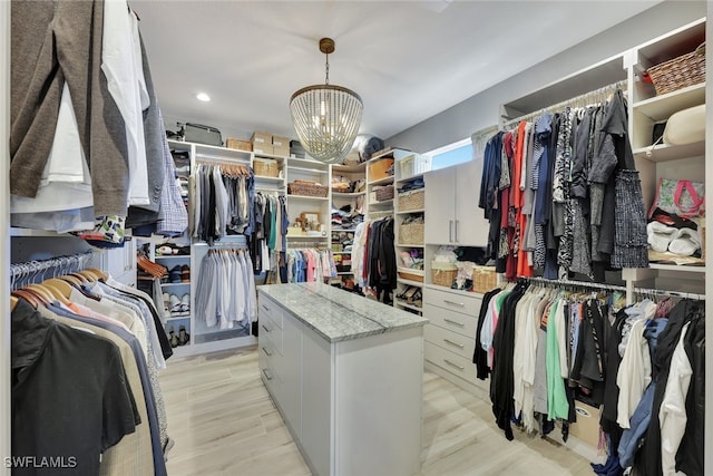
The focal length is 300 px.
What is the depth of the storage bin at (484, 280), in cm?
244.1
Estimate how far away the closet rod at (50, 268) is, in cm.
115.9
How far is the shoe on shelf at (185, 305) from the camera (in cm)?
335.2
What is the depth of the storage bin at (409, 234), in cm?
328.7
